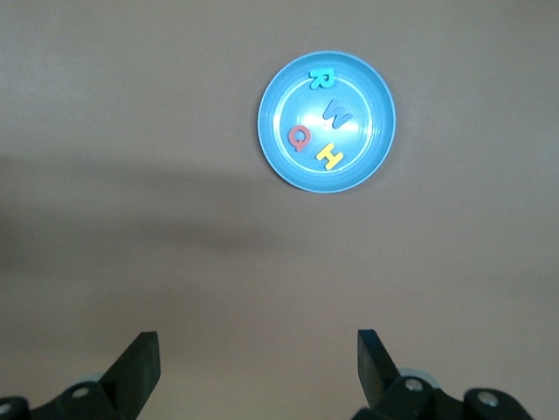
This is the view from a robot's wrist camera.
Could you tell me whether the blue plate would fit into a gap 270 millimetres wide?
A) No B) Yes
B
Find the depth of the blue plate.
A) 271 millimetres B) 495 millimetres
B
